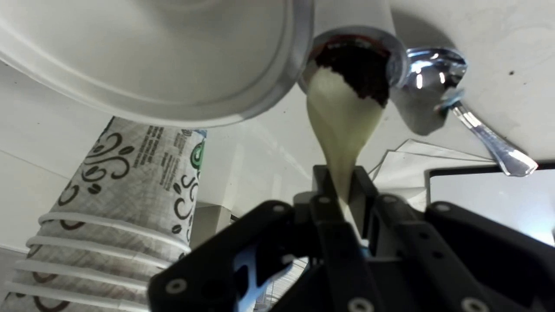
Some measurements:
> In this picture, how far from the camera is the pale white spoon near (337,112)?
I'd say 0.151 m.
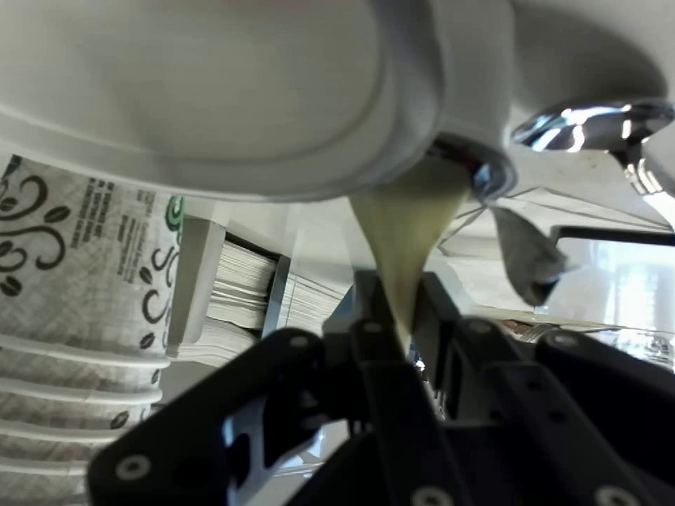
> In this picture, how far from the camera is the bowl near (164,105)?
I'd say 0.150 m.
